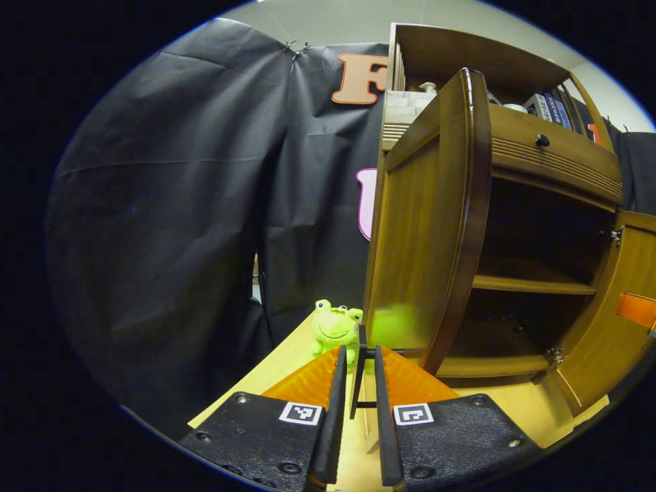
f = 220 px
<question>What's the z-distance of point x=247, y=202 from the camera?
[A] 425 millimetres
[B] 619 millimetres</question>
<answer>[B]</answer>
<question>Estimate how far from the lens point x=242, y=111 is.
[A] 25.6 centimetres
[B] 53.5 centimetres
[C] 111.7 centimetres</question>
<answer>[B]</answer>
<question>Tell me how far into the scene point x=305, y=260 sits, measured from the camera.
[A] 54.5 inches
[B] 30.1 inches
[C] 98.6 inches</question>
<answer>[B]</answer>
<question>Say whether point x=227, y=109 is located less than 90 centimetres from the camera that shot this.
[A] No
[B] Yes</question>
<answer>[B]</answer>
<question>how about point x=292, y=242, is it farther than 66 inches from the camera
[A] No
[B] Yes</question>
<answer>[A]</answer>
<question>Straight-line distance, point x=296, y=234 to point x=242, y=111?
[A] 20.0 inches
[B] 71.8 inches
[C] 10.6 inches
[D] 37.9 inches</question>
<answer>[A]</answer>
